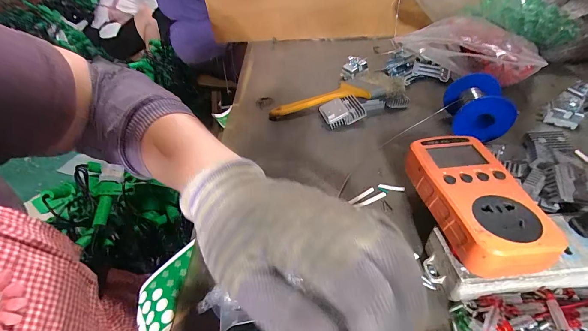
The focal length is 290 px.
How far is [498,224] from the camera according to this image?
0.20m

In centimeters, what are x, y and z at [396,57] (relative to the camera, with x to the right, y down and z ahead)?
(19.5, -20.6, 54.4)

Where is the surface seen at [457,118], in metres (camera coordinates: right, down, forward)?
(0.201, -0.058, 0.353)

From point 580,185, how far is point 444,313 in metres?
0.16

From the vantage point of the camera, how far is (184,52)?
117.8 cm

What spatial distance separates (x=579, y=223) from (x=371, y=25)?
1.931ft

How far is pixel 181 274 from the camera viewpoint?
25.4 cm

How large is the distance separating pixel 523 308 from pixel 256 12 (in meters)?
0.67

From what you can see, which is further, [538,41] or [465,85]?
[538,41]

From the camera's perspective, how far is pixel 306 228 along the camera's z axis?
13.2 cm

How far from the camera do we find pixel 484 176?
0.23 m

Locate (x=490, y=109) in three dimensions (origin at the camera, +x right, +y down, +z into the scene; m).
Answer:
(0.233, -0.067, 0.339)

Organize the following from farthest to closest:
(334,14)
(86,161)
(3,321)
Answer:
(86,161)
(334,14)
(3,321)

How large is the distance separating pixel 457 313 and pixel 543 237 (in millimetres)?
83

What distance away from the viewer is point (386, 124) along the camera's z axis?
1.327 ft

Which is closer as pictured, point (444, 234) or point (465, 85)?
point (444, 234)

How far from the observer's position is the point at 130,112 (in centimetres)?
25.3

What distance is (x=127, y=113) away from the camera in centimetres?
25.3

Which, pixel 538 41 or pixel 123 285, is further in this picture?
pixel 538 41

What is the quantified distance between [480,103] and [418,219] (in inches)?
6.50

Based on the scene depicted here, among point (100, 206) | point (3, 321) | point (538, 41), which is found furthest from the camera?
point (100, 206)

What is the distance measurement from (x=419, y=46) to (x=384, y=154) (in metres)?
0.21

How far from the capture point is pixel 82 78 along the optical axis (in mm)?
255
